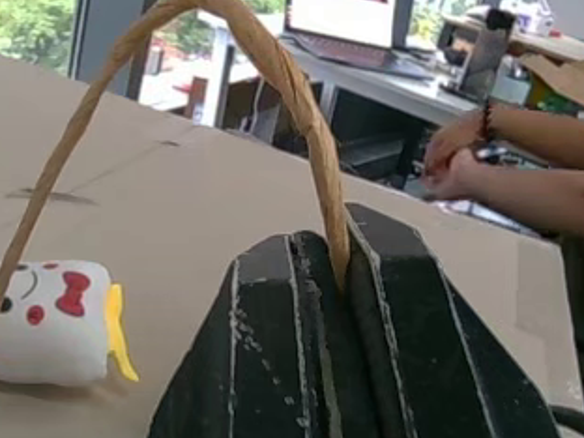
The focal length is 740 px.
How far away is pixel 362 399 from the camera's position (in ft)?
0.211

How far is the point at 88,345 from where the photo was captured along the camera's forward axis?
1.063ft

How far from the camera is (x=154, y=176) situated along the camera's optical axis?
1.974 feet

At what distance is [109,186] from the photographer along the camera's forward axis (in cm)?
56.2

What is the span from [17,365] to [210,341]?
0.918ft

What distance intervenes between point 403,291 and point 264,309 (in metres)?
0.013

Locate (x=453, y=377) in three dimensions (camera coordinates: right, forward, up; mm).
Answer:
(14, 64, -13)

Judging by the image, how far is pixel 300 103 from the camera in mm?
81

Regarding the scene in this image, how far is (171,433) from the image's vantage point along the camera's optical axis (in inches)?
2.44

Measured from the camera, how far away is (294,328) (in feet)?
0.224

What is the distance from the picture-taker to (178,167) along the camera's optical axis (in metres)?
0.639

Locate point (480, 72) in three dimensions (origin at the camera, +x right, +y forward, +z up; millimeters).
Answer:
(394, 1561, 311)

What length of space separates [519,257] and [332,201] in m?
0.653

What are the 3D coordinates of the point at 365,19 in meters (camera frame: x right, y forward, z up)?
(0.162, 1.628, 0.444)

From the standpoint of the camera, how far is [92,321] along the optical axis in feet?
1.077
